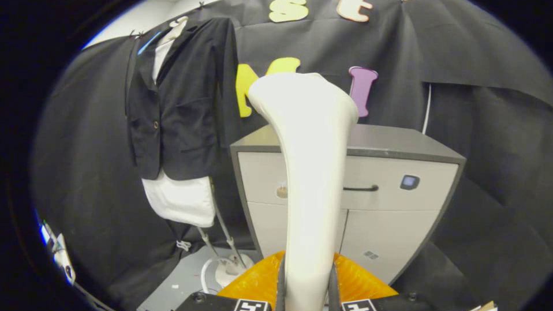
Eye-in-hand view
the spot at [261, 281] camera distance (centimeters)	8.4
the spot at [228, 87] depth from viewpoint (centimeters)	49.4
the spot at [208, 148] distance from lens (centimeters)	49.9
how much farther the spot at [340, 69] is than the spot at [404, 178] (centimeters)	43.9
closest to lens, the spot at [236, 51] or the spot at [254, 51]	spot at [236, 51]
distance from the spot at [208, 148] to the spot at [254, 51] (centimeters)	61.3
